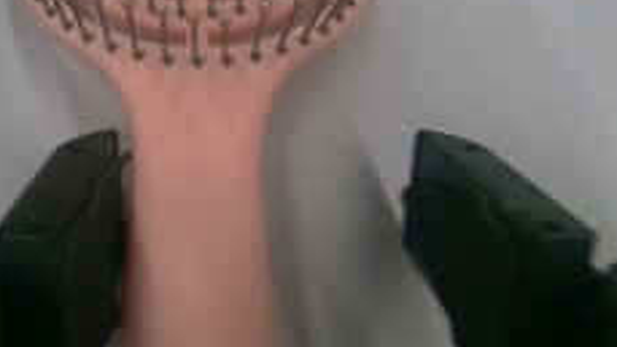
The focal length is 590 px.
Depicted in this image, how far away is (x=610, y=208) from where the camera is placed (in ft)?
0.412

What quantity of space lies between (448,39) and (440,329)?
5.9cm

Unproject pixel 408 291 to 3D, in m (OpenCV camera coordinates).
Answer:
(0.018, 0.022, 0.114)

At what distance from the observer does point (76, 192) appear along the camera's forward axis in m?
0.070

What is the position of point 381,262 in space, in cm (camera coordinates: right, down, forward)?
(1.3, 1.6, 11.4)

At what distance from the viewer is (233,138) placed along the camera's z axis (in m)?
0.083

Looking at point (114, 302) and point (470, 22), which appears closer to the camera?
point (114, 302)

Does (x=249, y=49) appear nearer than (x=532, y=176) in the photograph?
Yes

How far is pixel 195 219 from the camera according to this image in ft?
0.259

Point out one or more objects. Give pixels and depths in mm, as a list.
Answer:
- pink plastic paddle hairbrush (192, 256): 78 mm

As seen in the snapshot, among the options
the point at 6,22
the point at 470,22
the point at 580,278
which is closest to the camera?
the point at 580,278

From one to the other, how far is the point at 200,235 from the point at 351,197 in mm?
43

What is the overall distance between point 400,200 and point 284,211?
0.022m

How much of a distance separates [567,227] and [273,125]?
6.0 centimetres

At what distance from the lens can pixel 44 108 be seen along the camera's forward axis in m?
0.107

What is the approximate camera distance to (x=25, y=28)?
0.358ft

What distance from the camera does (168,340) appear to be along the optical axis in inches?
2.95

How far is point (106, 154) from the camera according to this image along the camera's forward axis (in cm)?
8.1
